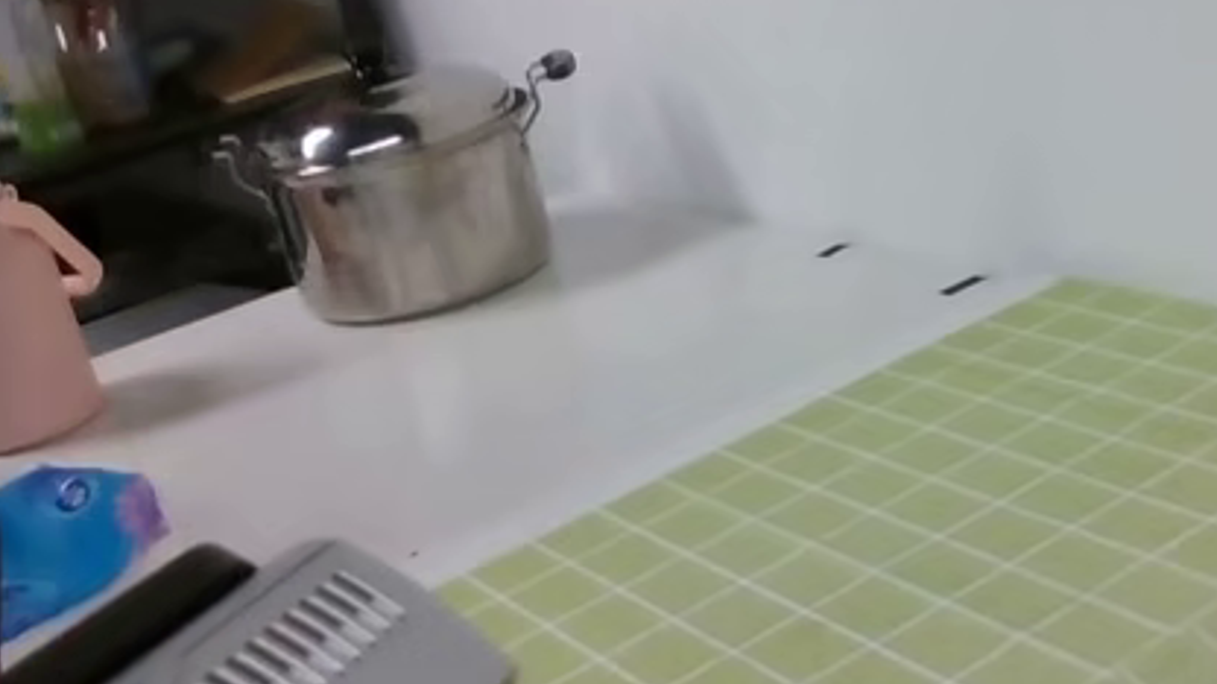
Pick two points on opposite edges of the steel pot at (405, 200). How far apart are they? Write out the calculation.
True size ≈ 18.1 cm
Edge pixels: (391, 87), (460, 301)
Apparent size = √((460 − 391)² + (301 − 87)²) = 225 px
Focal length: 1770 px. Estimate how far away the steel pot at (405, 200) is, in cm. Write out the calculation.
Depth = focal length × true size / apparent size = 1770 × 18.1 / 225 = 142.4 cm
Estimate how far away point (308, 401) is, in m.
1.192
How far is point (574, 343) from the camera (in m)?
1.205
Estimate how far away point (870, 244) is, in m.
1.287
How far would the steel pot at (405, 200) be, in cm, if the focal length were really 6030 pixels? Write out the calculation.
Depth = focal length × true size / apparent size = 6030 × 18.1 / 225 = 485.1 cm
